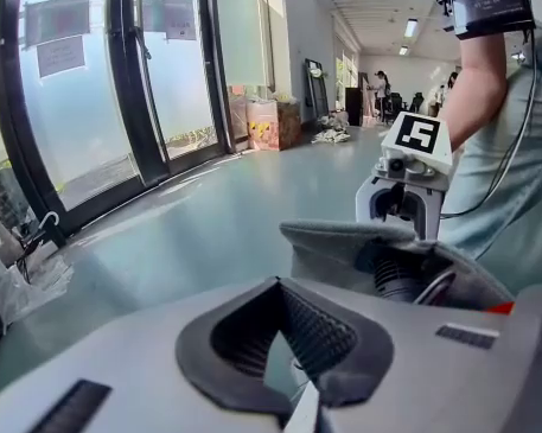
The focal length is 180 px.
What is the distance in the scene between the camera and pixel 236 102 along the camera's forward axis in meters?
1.366

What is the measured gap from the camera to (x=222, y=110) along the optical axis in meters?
1.287

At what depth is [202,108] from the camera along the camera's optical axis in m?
1.226

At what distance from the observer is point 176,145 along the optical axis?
1177 mm

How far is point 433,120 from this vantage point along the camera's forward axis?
0.173 meters

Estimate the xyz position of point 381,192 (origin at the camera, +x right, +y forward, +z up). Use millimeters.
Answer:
(148, 215, 30)

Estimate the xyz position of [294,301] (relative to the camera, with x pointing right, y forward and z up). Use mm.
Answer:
(13, 93, -46)

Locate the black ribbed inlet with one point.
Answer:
(403, 274)

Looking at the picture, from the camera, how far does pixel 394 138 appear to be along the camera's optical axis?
0.659 ft

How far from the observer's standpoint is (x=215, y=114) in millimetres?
1285

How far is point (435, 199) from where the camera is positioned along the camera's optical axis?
0.170 meters
